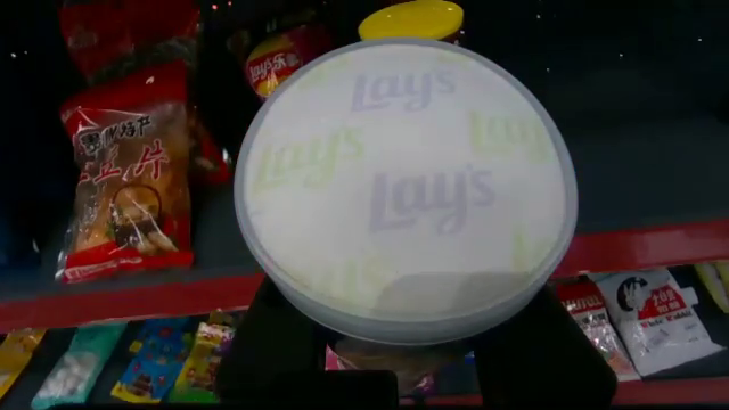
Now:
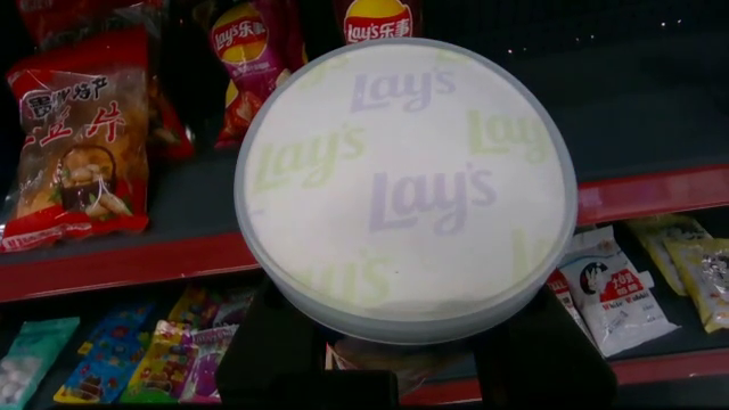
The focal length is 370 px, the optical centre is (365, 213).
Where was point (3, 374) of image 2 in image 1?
[66, 367]
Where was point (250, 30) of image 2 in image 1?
[283, 62]
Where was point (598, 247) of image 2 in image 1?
hidden
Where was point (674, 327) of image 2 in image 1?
[719, 348]
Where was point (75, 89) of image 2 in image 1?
[122, 126]
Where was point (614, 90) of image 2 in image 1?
[662, 116]
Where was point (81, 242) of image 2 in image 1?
[134, 275]
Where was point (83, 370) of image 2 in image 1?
[135, 368]
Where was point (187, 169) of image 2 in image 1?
[226, 198]
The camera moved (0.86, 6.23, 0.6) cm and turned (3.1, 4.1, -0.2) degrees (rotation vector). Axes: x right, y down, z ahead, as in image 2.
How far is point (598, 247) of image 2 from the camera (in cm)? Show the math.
Same point in image 1: hidden, so can't triangulate
Depth by eye: about 70.5 cm
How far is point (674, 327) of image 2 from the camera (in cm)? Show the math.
Same point in image 1: (719, 348)
Lens distortion: small
With the camera's turn undone = (719, 348) rotated by (-3.1, -4.1, 0.2) degrees = (678, 363)
Parallax in y = 363 - 327 = 36 px
Pixels from centre = 363 - 213 = 150 px
Depth = (focal length * move down - pixels from centre * move ahead) / parallax = (370 * 6.23 - 150 * 0.6) / 36 = (2305.1 - 90) / 36 = 2215.1 / 36 = 61.5 cm
